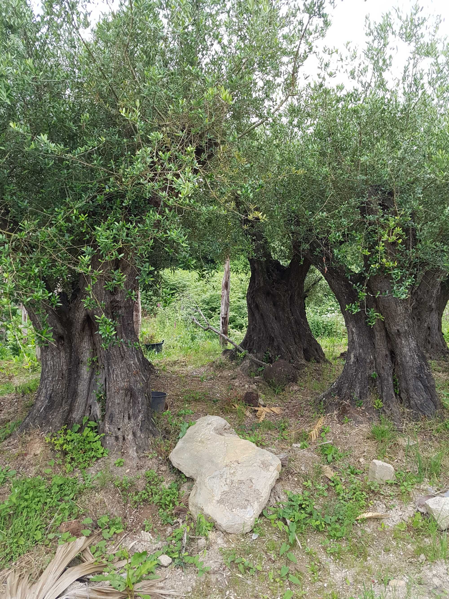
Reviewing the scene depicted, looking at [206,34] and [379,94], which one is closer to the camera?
[206,34]

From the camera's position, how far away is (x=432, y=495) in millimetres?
4844

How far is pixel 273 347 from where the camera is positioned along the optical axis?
1034cm

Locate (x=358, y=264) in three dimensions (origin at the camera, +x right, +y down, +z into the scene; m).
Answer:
(2.19, -0.56, 6.09)

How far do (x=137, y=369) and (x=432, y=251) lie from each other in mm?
5186

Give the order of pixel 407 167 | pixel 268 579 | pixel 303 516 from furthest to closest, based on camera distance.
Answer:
pixel 407 167, pixel 303 516, pixel 268 579

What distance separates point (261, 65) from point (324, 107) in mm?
1302

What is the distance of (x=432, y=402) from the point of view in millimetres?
6559

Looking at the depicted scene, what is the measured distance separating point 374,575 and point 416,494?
1.59 m

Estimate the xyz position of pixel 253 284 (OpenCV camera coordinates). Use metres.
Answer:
(0.84, -0.44, 10.83)

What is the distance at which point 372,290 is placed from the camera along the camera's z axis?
6.66m

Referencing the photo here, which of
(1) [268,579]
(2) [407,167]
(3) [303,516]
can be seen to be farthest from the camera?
(2) [407,167]

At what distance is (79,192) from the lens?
15.9 feet

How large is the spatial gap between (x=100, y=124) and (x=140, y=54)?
0.99 metres

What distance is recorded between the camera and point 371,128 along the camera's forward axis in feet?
18.9

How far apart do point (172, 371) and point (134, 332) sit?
4.78 m

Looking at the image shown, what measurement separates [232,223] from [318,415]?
4.12 metres

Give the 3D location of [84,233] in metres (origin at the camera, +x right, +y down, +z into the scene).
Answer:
(-2.00, -0.95, 5.35)

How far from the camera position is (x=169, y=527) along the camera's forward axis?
4395 mm

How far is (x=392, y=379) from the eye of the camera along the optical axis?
267 inches

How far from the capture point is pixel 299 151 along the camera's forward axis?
616 centimetres

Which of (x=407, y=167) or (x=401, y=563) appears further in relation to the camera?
(x=407, y=167)
